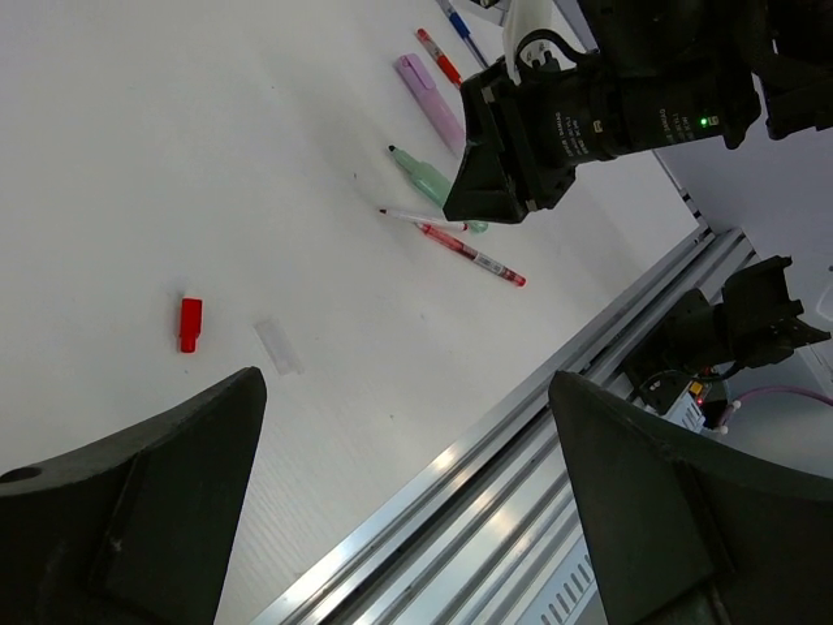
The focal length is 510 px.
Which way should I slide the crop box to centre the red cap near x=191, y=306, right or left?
Left.
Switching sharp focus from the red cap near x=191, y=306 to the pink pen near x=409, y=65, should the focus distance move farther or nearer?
Farther.
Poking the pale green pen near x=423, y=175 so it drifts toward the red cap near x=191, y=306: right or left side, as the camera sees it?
Right.
